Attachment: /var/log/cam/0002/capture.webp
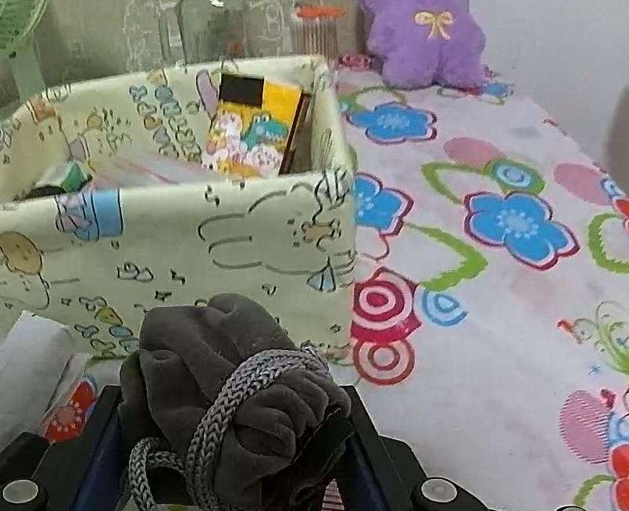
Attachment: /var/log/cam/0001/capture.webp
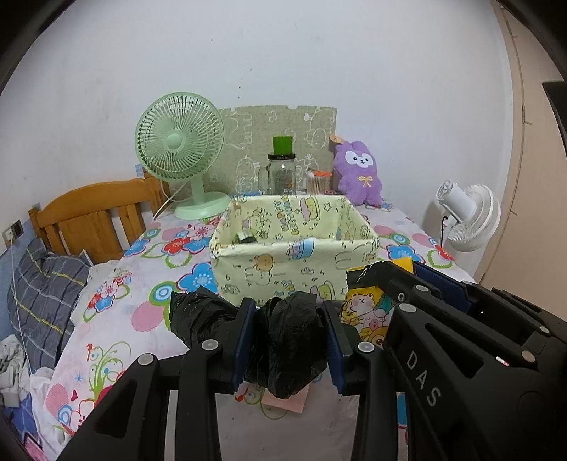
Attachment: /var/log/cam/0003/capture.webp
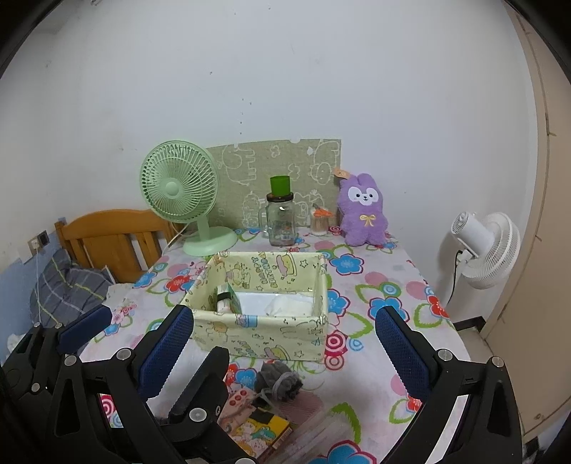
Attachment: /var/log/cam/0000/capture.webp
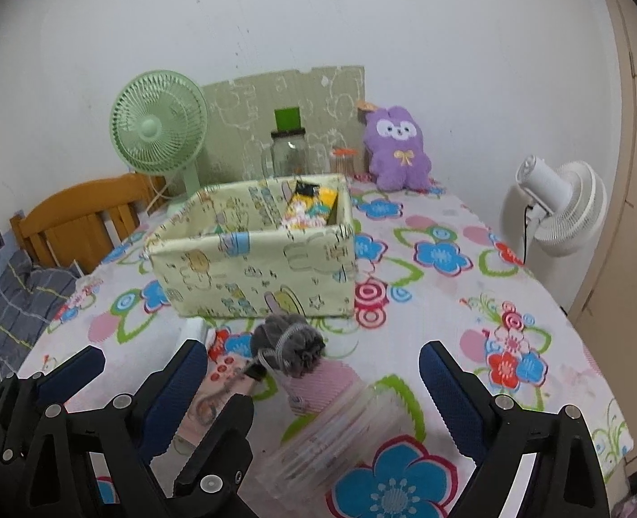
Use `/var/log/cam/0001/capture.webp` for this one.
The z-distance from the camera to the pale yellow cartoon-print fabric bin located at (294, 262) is 24.0 centimetres.
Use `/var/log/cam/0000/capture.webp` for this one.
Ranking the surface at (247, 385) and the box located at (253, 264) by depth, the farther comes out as the box located at (253, 264).
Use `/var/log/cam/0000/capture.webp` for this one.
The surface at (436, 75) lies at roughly 53.6 centimetres from the camera.
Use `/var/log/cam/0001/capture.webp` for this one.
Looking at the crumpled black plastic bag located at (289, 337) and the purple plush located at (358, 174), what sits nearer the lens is the crumpled black plastic bag.
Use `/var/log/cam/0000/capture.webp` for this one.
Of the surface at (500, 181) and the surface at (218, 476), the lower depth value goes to the surface at (218, 476).
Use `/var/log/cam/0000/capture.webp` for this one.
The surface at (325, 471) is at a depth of 13.3 centimetres.
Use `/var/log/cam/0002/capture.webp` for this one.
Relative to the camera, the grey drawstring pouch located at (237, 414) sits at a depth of 8.7 centimetres.
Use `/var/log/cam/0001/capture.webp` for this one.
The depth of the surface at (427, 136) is 62.5 centimetres.
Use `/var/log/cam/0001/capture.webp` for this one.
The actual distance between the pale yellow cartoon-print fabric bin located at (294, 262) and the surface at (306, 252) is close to 1.9 centimetres.
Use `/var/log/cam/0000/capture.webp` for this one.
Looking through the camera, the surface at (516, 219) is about 73.8 centimetres away.
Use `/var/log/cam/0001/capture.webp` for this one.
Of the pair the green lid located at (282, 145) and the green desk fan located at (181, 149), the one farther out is the green lid.
